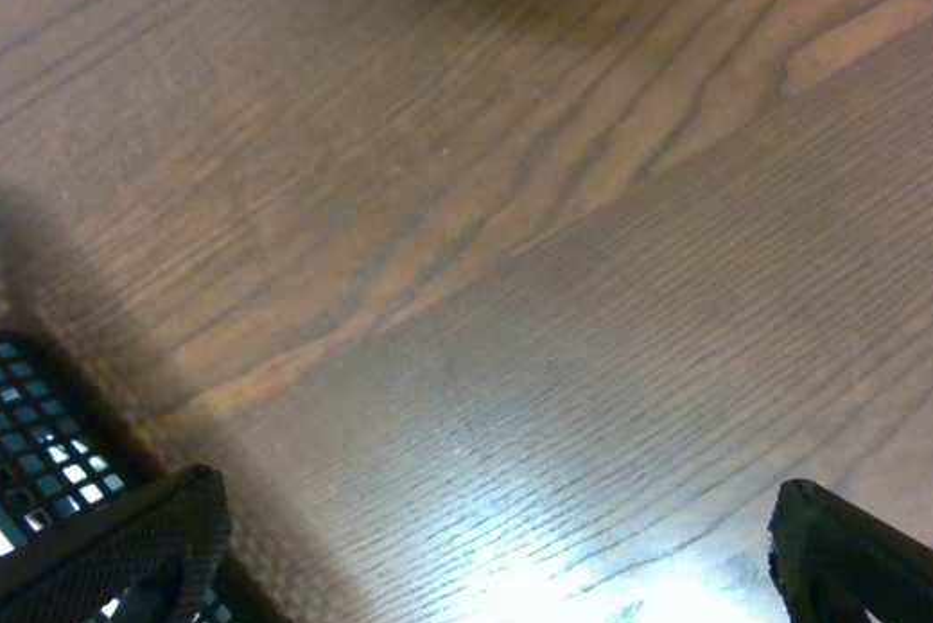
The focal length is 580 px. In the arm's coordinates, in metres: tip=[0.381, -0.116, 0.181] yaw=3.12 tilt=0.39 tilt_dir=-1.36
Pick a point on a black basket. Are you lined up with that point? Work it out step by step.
Black basket: pixel (43, 462)
Spot straight below the gripper: (532, 356)
Gap right in the picture: about -0.222 m
Gap up in the picture: about -0.048 m
Picture right, in the arm's axes = (cos(yaw), sin(yaw)) = (cos(3.12), sin(3.12)) = (-1.000, 0.022)
Picture up, in the arm's axes = (-sin(yaw), cos(yaw)) = (-0.022, -1.000)
Move = gap right * picture right + gap up * picture up = -0.222 * (-1.000, 0.022) + (-0.048) * (-0.022, -1.000) = (0.223, 0.043) m
Goal = tip + move = (0.381, -0.116) + (0.223, 0.043) = (0.604, -0.073) m
Distance to move = sqrt(0.223^2 + 0.043^2) = 0.227 m
Lined up (within 0.02 m)? 0.227 >= 0.02, so no
